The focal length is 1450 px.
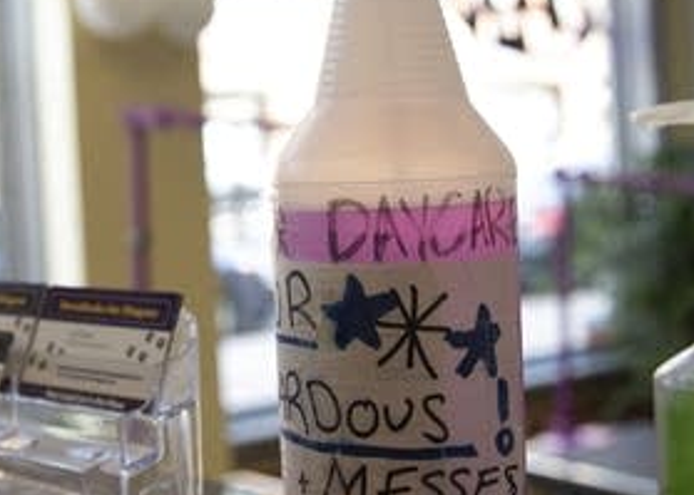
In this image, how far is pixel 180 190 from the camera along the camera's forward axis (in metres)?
3.56

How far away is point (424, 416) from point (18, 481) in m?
0.32

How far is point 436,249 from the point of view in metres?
0.66

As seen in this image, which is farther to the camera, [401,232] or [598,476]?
[598,476]

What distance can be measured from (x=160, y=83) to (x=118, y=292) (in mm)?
2693

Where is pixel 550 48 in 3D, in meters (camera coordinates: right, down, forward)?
(0.65, -0.64, 4.62)

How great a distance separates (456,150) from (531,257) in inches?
155

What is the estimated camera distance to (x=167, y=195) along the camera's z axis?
3.53 metres

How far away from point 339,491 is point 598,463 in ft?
7.57

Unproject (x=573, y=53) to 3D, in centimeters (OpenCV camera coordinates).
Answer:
(74, -63, 472)

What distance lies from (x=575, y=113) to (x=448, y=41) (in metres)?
4.15

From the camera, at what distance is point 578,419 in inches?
183

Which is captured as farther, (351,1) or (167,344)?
(167,344)

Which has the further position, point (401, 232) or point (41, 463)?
point (41, 463)

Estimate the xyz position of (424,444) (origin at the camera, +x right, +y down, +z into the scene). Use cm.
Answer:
(3, 9, 66)

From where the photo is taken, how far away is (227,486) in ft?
3.63

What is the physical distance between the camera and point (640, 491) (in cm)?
264

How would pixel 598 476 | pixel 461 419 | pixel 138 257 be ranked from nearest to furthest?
pixel 461 419
pixel 598 476
pixel 138 257

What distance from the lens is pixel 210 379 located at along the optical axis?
11.9 ft

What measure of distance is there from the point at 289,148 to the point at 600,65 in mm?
4310

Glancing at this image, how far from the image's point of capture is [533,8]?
450 centimetres

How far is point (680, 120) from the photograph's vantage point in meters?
0.63

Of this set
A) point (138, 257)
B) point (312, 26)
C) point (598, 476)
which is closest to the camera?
point (598, 476)
